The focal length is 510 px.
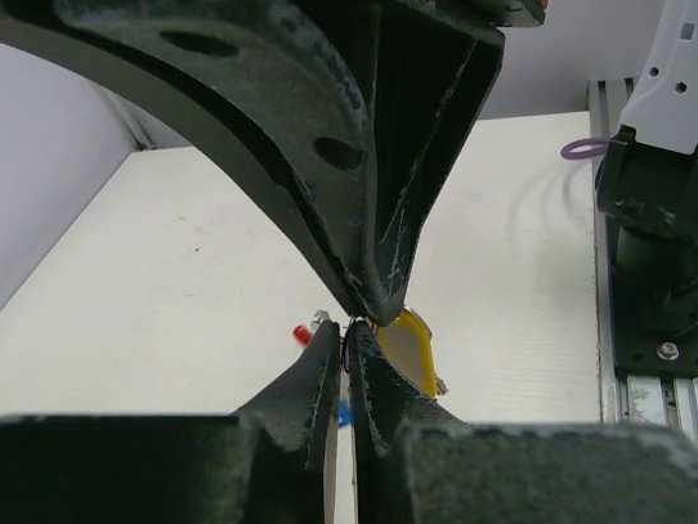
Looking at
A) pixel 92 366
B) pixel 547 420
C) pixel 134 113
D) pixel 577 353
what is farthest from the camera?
pixel 134 113

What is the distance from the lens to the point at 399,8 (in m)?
0.072

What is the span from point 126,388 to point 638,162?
484 mm

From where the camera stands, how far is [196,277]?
58.6 cm

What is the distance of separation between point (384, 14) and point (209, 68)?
1.30 inches

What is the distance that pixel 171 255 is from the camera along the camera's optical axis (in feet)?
2.052

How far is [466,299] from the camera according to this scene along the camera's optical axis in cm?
45.9

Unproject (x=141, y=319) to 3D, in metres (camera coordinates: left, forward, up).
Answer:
(0.233, 0.563, -0.065)

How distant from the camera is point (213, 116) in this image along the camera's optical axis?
3.26 inches

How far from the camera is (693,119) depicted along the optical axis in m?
0.290

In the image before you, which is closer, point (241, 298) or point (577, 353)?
point (577, 353)

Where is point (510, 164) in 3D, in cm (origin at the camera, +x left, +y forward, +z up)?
(-18.0, 56.4, 10.9)

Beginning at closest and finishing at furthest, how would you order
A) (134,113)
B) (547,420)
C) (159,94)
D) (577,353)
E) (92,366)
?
(159,94) < (547,420) < (577,353) < (92,366) < (134,113)

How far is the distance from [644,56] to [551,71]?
10.2 cm

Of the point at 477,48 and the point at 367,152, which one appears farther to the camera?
the point at 477,48

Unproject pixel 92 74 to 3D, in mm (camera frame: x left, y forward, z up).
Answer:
(39, 76, 28)

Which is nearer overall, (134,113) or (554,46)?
(554,46)

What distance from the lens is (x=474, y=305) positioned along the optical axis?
452 mm

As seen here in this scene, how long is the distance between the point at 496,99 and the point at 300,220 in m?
0.637

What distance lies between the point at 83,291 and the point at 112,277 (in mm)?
41

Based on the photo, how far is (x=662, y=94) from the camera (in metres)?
0.295

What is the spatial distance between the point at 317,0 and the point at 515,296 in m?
0.416

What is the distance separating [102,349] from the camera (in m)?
0.549
